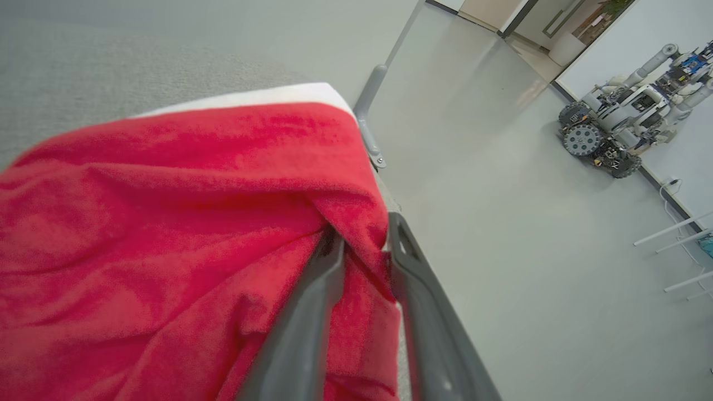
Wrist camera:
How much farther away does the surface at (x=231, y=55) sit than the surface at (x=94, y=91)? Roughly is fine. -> Approx. 96 mm
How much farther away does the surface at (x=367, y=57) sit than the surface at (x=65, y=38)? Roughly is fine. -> Approx. 506 mm
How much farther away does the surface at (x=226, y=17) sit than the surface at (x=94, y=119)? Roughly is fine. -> Approx. 318 mm
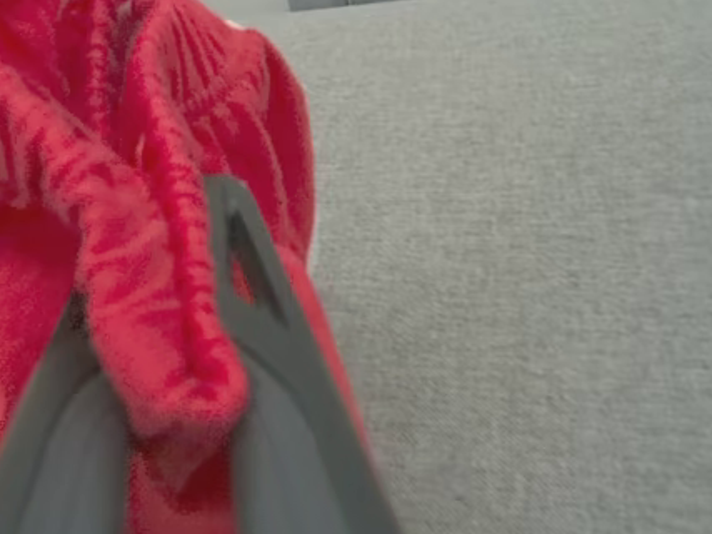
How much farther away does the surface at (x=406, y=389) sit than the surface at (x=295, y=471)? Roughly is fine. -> Approx. 141 mm
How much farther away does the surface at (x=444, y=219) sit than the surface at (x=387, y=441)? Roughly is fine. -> Approx. 47 mm
